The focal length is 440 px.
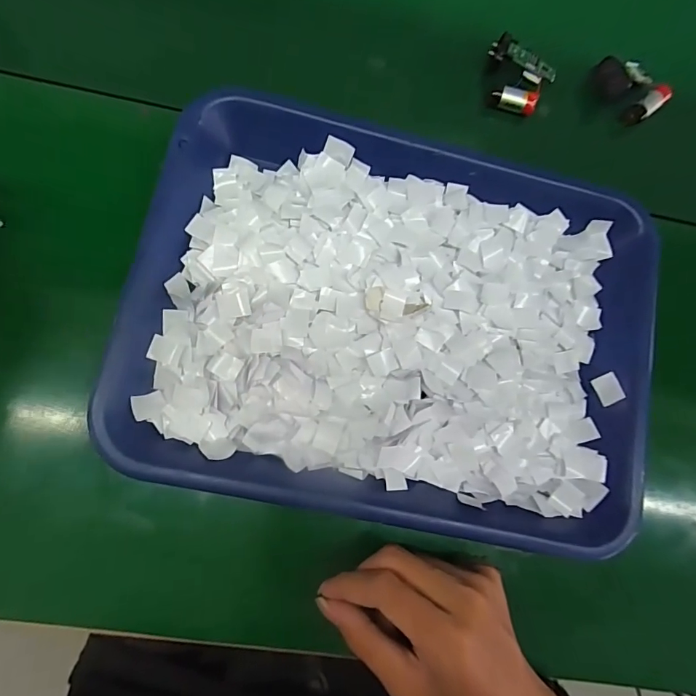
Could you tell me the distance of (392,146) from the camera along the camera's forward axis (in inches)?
11.71

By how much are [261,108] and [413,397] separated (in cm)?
21.6

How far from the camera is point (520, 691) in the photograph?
24.0 cm

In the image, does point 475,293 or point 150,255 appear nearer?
point 150,255

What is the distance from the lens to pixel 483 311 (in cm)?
30.7

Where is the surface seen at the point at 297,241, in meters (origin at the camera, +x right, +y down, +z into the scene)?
(-0.033, -0.071, 0.290)

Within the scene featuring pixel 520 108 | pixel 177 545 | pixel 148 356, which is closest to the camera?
pixel 148 356

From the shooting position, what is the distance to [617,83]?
34.9cm

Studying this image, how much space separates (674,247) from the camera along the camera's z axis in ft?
2.006

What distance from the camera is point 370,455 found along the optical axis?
0.275m

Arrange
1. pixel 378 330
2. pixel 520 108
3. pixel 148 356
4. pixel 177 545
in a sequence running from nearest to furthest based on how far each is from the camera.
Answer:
pixel 148 356, pixel 378 330, pixel 520 108, pixel 177 545

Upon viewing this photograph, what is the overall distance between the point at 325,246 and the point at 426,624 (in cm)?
22.8

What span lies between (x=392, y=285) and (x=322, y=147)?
0.352ft

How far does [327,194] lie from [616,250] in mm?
215

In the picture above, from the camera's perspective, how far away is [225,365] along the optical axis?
26.7cm

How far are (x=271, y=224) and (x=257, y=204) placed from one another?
0.020 m

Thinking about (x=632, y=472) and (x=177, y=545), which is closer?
(x=632, y=472)

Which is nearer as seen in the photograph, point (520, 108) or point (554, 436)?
point (554, 436)

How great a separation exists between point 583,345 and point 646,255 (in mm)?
76

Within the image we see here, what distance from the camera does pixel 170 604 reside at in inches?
14.89

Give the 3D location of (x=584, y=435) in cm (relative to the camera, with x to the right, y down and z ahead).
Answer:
(16.5, 6.1, 30.5)

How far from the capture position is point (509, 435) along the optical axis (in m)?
0.287

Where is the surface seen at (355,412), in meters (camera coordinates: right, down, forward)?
(0.005, 0.042, 0.286)
